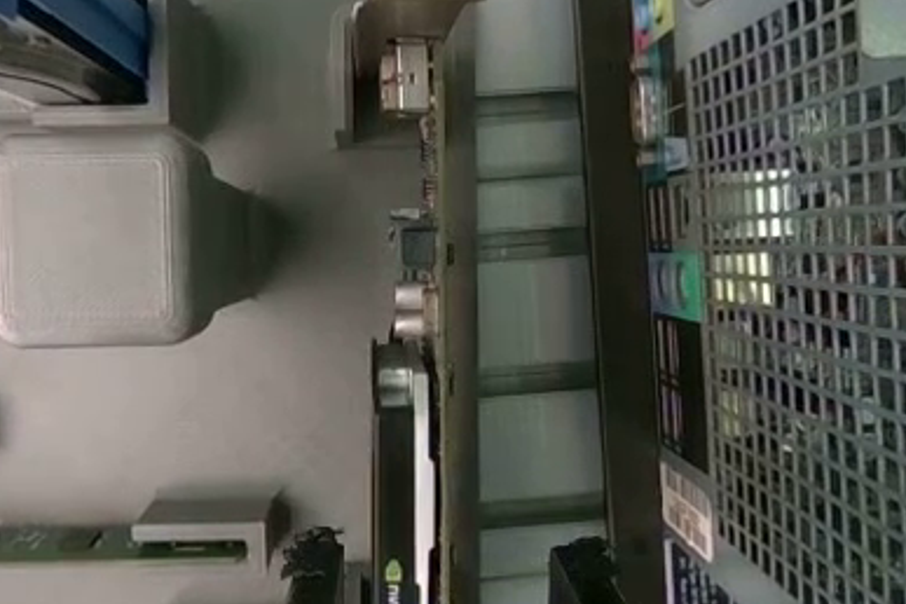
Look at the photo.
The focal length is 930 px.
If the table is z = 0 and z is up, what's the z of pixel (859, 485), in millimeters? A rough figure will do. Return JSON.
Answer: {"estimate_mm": 125}
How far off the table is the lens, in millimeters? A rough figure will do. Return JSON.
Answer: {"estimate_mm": 268}
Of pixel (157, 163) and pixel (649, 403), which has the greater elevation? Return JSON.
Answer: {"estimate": "pixel (157, 163)"}
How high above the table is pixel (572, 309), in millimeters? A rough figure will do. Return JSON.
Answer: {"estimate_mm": 0}
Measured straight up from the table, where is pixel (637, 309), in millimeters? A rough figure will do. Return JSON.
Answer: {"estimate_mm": 18}
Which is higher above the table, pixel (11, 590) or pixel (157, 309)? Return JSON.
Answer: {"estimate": "pixel (157, 309)"}
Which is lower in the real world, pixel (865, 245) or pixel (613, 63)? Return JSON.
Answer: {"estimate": "pixel (613, 63)"}
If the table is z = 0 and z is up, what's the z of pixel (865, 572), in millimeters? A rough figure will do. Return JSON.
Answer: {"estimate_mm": 126}
